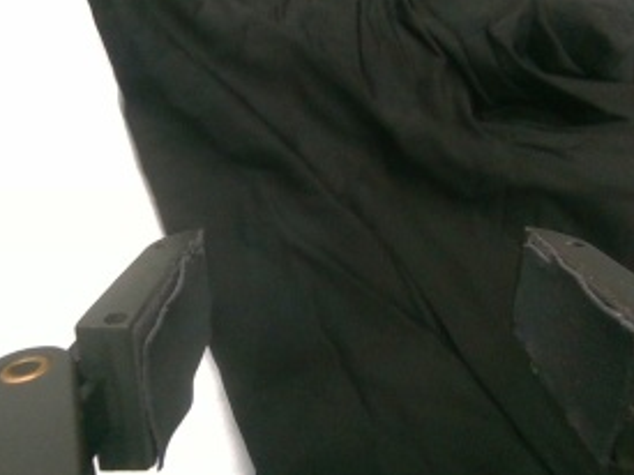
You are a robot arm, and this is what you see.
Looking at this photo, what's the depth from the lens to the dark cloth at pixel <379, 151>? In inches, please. 8.6 inches
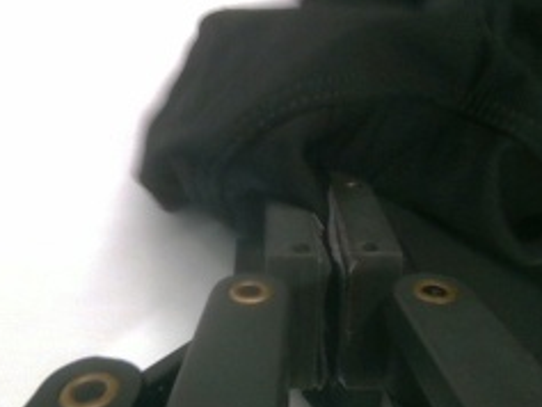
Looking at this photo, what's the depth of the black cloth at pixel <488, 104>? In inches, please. 5.4 inches
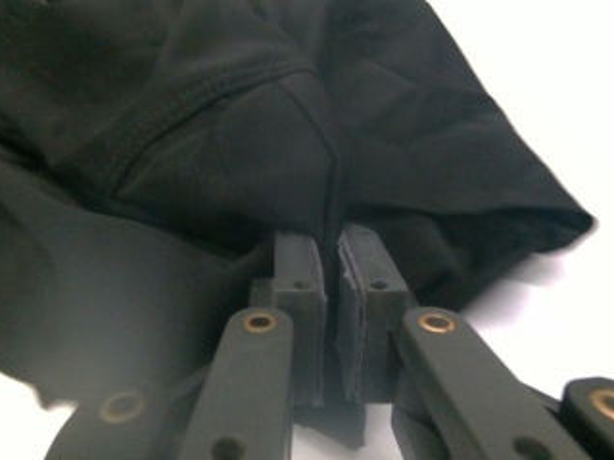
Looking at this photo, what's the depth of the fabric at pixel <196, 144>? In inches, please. 4.5 inches
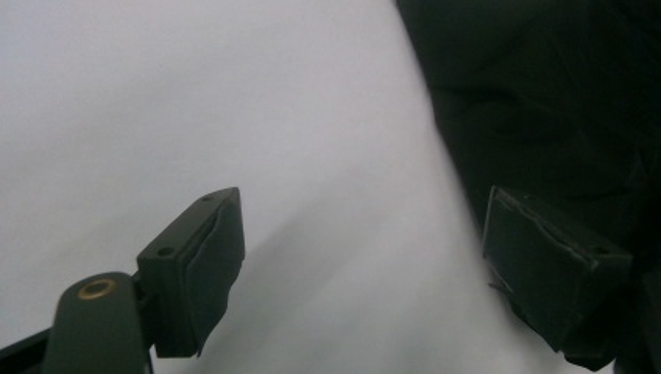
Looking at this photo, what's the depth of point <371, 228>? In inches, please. 6.0 inches
